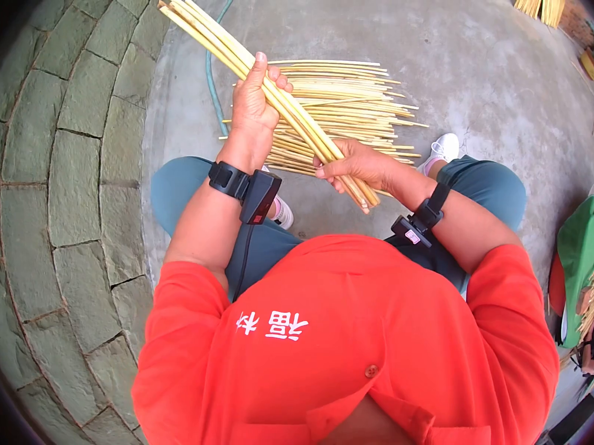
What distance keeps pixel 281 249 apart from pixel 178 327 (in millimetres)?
238

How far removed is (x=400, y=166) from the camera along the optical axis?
29.1 centimetres

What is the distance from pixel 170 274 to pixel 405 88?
2.965 ft

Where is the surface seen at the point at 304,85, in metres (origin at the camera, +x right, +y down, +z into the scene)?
(0.022, -0.498, 0.725)

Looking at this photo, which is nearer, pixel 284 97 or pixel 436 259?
pixel 284 97

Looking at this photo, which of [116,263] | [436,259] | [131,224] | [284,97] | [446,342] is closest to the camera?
[446,342]

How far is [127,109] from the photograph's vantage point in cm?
67.4

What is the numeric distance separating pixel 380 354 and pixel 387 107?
0.78m

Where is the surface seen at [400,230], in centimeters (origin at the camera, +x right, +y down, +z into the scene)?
(16.1, 1.3, 33.1)

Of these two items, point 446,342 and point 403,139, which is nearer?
point 446,342

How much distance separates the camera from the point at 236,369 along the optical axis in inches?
6.27

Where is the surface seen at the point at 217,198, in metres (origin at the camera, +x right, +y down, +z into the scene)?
(-0.102, -0.031, 0.278)

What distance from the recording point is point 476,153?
652 millimetres

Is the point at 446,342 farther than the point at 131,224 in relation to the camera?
No

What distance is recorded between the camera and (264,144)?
0.29 m

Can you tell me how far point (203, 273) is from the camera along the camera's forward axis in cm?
27.6

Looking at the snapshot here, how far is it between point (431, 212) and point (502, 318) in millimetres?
176

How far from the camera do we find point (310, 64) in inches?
28.61

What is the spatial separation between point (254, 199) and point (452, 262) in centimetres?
31.6

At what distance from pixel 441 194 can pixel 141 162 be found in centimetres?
104.2

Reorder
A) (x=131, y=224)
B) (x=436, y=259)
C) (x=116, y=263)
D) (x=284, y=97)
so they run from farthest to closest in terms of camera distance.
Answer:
(x=131, y=224) > (x=116, y=263) > (x=436, y=259) > (x=284, y=97)

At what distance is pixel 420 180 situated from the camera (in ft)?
0.93

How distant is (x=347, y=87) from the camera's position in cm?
70.2
